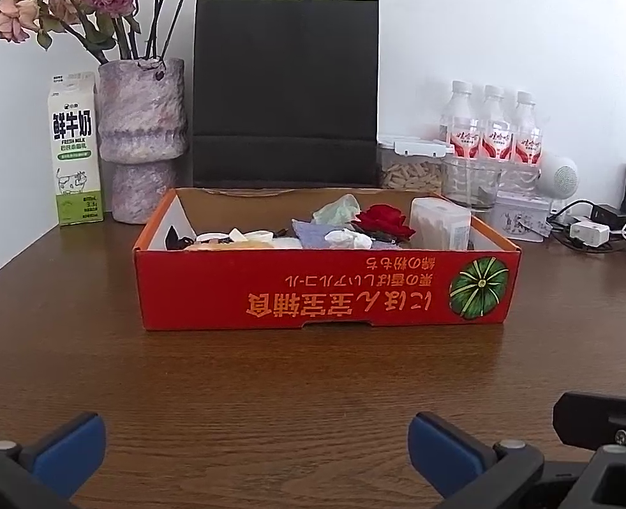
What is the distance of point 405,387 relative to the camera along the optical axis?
322mm

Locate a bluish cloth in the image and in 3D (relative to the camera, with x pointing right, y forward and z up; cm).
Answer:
(310, 232), at (-0.2, 47.5, 2.2)

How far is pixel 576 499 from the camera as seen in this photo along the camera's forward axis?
2.65 inches

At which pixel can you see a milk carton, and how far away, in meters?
[75, 149], 0.634 meters

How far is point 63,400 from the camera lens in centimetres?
27.9

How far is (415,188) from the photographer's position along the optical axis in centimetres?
68.3

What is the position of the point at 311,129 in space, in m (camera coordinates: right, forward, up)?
(0.000, 0.646, 0.172)

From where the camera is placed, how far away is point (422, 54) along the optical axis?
0.725 metres

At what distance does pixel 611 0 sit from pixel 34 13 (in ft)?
3.200

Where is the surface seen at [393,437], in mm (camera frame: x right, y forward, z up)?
(51, 271, -109)

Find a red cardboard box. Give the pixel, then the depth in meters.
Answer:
[326,292], 0.381 meters

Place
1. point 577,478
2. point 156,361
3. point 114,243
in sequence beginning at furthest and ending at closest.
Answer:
point 114,243
point 156,361
point 577,478

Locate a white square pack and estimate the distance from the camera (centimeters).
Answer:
(441, 225), 45.8 centimeters

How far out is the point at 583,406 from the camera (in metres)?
0.139

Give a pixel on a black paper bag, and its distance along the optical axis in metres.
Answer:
(284, 88), 0.628 metres

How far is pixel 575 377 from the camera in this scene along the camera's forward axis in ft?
1.103

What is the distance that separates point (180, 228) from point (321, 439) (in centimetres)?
32.7

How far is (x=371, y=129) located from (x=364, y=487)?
1.667 feet

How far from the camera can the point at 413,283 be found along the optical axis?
0.389m

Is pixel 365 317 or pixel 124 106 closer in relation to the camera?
pixel 365 317

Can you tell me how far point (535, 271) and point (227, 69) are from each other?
1.586 ft

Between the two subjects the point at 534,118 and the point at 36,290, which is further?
the point at 534,118
